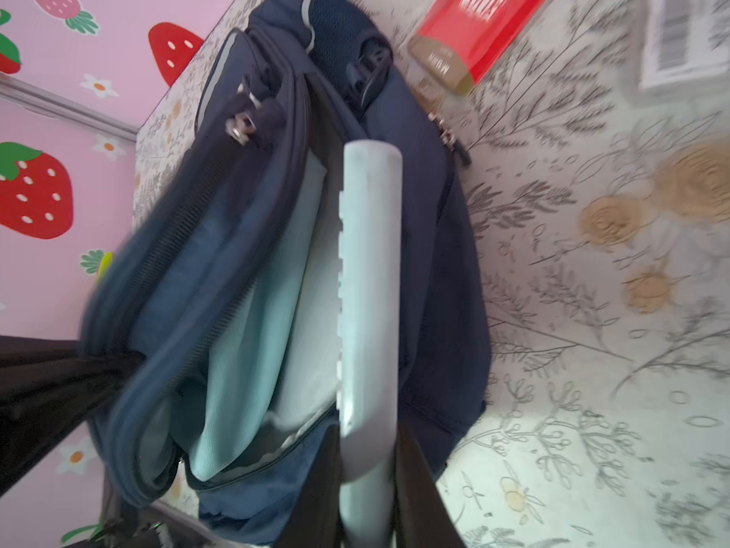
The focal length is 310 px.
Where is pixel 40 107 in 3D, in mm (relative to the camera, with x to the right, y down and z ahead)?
(-696, -335, 662)

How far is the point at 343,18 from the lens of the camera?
0.23 m

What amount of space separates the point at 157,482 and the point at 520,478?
0.21m

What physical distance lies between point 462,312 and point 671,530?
132 millimetres

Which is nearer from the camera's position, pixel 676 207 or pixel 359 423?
pixel 359 423

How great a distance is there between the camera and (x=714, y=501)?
13.7cm

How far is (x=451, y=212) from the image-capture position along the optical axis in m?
0.18

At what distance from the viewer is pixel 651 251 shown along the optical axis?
155 millimetres

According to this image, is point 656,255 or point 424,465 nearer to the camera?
point 424,465

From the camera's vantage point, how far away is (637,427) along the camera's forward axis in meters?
0.15

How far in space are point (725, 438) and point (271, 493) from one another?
22.2 centimetres

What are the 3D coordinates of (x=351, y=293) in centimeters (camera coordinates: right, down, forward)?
(-0.3, 0.4, 7.3)

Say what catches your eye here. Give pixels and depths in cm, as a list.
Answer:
- rigid pale-blue plastic calculator (368,285): 7.2 cm

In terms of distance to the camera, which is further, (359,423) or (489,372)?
(489,372)

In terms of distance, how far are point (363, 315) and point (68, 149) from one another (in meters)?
0.95

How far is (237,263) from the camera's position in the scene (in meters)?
0.14

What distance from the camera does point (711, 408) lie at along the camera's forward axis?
139 mm

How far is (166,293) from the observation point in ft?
0.48
